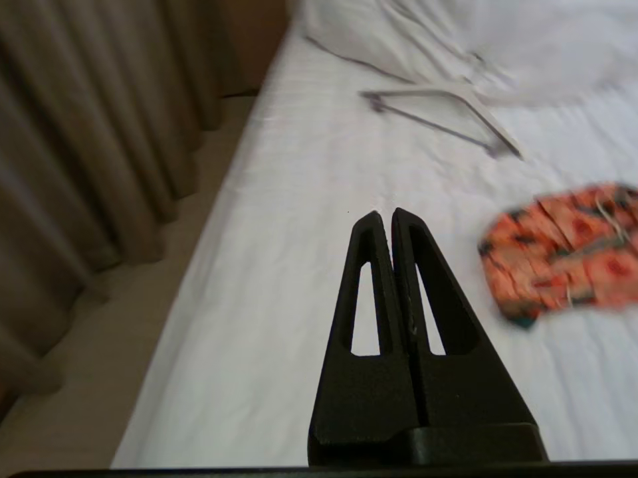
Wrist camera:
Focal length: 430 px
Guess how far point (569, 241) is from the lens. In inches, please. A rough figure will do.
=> Maybe 28 inches.
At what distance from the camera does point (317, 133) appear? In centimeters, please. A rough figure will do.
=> Close to 106 centimeters.
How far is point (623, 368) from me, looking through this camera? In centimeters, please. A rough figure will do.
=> I'd say 58 centimeters.
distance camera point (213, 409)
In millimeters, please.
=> I'd estimate 550 millimeters.
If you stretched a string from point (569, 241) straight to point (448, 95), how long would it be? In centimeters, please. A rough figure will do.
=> Best guess: 53 centimeters.
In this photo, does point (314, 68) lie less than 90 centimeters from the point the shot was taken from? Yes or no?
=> no
